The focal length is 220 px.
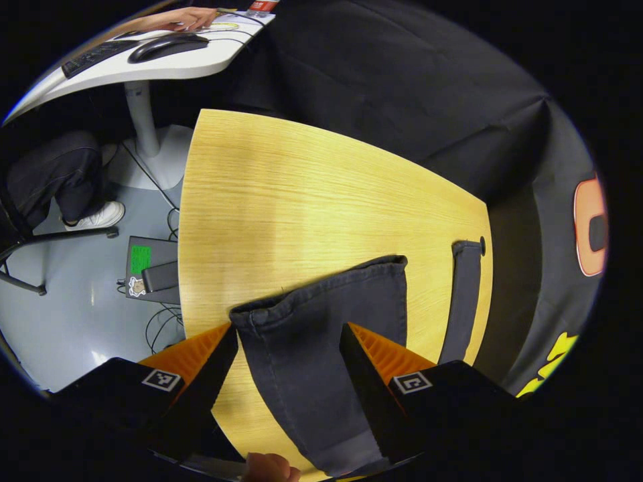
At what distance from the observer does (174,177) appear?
757 mm

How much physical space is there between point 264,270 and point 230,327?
0.054m

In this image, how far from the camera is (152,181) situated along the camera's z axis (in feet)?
2.347

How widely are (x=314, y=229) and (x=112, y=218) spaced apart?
0.953 m

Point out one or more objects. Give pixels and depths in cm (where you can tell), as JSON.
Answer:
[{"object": "black cloth wall", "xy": [405, 87]}, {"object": "wooden table", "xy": [297, 194], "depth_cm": 17.9}, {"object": "white desk", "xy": [163, 69]}]

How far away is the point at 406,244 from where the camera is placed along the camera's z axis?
251 millimetres

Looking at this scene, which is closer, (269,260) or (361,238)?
(269,260)

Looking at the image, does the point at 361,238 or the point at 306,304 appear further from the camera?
the point at 361,238

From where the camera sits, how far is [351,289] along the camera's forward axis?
0.613 feet

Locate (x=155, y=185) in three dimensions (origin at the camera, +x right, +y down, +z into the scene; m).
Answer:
(-0.741, -0.294, 0.730)

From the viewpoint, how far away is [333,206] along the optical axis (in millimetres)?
198

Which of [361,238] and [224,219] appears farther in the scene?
[361,238]

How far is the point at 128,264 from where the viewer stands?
0.355 metres

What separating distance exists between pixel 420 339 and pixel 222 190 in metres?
0.322

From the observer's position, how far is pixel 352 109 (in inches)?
22.64

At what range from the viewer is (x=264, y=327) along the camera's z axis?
0.461 feet

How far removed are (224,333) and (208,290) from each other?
37 millimetres

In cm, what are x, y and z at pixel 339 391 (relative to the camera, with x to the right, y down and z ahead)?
(2.5, 17.4, 16.8)
